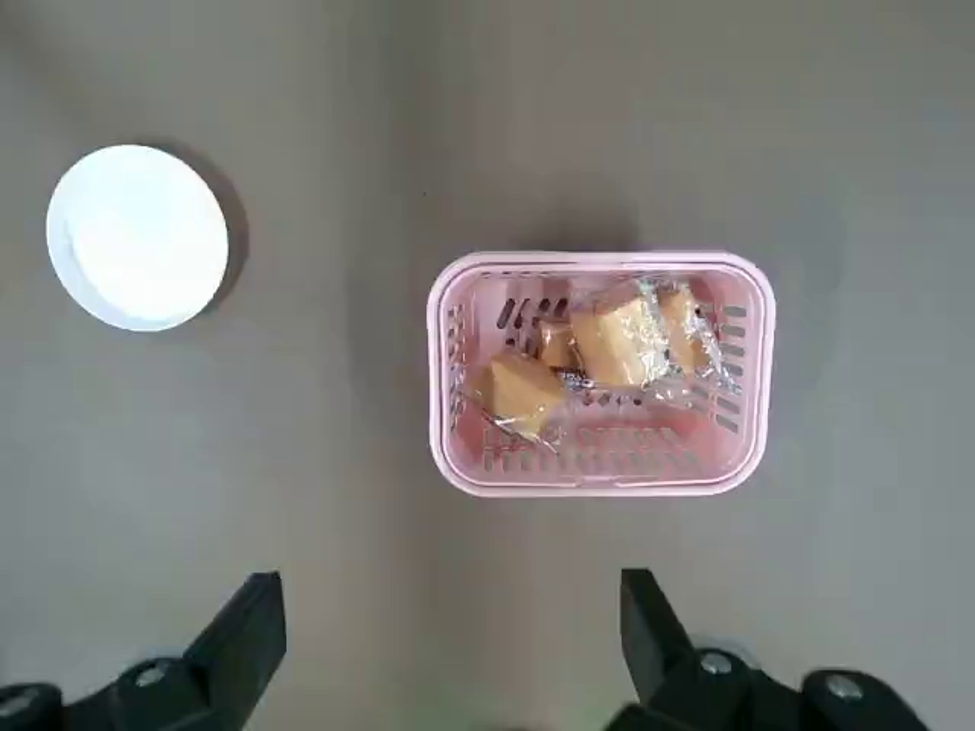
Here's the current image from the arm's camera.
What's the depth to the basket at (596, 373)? approx. 55.1 centimeters
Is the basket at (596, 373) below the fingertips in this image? no
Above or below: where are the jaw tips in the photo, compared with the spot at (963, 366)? below
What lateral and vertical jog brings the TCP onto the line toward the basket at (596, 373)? right: 10.7 centimeters, then up: 0.3 centimeters
